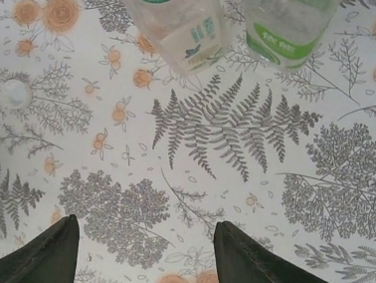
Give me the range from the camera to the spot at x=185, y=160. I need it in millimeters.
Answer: 386 mm
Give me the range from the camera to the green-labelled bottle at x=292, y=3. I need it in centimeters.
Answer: 25.1 cm
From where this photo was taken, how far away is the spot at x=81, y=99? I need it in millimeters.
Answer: 407 mm
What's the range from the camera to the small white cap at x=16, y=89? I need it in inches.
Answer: 16.2 in
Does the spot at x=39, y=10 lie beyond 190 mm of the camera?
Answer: Yes
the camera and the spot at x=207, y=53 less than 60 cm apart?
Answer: Yes
